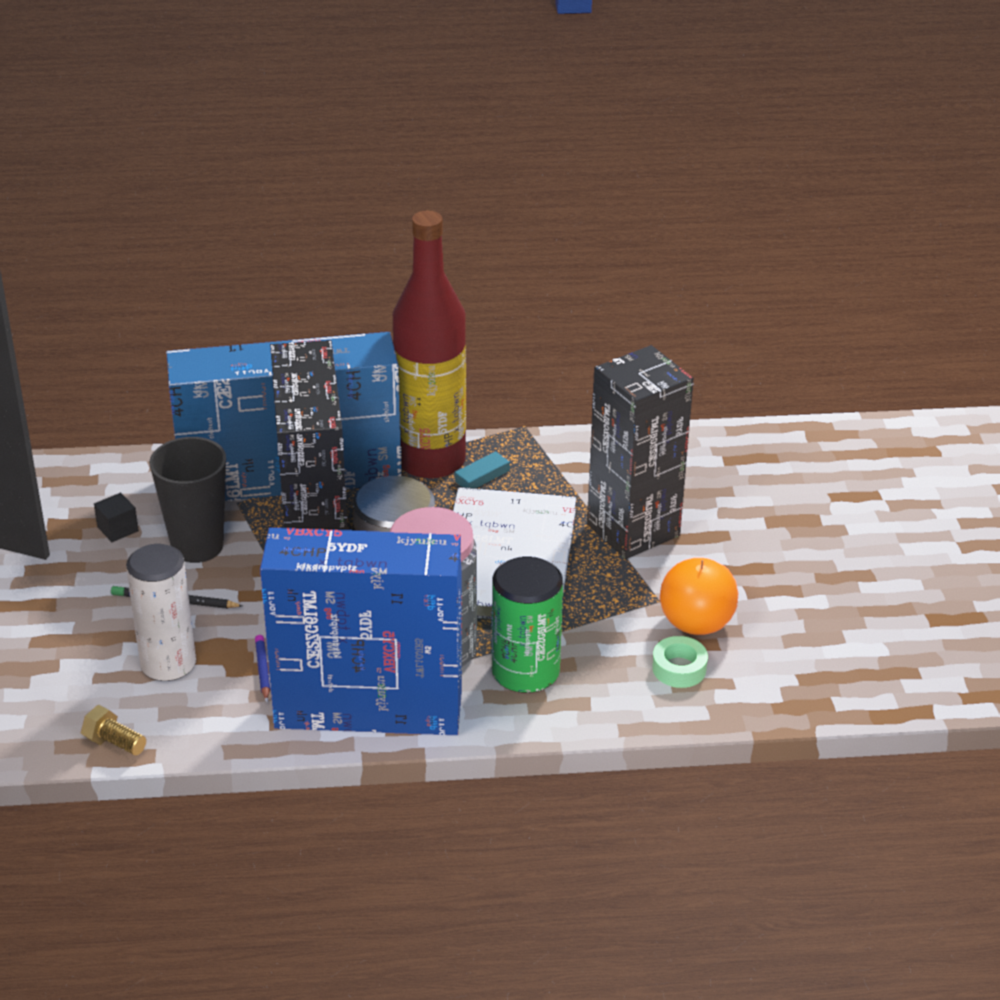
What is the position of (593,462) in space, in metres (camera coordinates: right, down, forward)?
(0.096, -0.038, 2.029)

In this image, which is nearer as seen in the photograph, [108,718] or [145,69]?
[108,718]

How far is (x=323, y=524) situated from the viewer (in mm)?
1947

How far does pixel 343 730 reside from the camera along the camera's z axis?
1847 millimetres

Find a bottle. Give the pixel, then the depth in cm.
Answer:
(430, 360), 205.1 cm

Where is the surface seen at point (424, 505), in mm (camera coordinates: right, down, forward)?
(-78, 6, 2055)

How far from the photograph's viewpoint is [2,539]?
6.144 ft

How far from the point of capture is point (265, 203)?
154.59 inches

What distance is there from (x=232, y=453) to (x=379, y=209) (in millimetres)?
1910

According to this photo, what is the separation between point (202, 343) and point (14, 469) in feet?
5.755

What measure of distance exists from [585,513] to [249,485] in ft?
1.172

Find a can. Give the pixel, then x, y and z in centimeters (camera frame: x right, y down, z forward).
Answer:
(526, 624), at (2.4, 11.5, 183.0)

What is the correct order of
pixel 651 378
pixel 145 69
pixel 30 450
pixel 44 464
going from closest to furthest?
pixel 30 450, pixel 651 378, pixel 44 464, pixel 145 69

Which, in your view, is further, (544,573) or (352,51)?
(352,51)

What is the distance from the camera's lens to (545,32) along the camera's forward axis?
4.535 metres

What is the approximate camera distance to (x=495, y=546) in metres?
2.033

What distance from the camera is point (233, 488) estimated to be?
6.904 feet

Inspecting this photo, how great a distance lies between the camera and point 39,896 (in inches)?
100.65

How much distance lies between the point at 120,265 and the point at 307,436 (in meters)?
1.978
